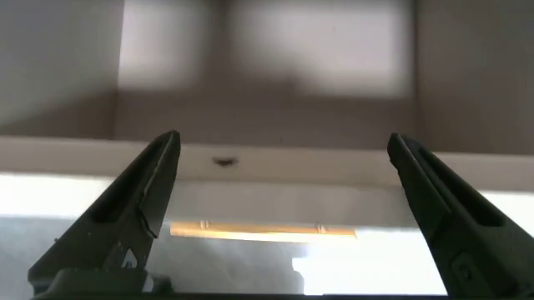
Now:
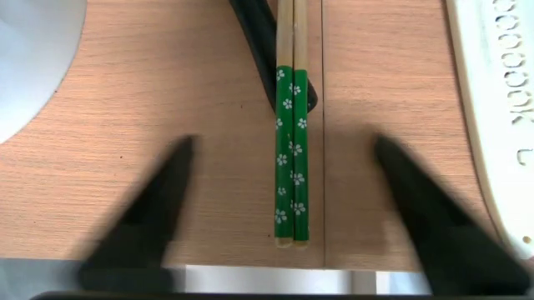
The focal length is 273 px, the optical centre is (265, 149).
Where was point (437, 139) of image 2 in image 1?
out of view
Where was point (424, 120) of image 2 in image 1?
out of view
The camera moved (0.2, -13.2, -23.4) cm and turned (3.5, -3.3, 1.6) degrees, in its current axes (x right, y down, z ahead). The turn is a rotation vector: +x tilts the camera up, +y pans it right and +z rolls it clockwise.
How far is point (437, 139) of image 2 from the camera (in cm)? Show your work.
Same point in image 1: out of view, so can't triangulate
Estimated depth ~ 13.8 cm
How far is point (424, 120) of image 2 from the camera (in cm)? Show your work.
Same point in image 1: out of view, so can't triangulate
Estimated depth ~ 13.9 cm
